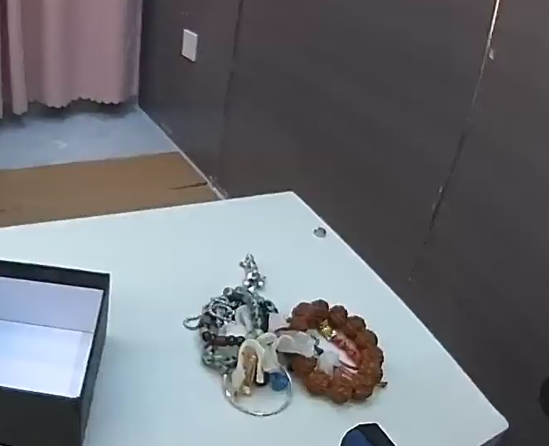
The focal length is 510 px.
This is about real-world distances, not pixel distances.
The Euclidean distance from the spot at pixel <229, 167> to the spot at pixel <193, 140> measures 0.24 meters.
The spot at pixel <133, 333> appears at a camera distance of 0.37 meters.
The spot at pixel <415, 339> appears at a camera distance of 0.43 meters.
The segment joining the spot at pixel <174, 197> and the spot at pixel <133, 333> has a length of 1.09 meters.
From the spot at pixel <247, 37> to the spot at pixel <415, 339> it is 1.03 meters.
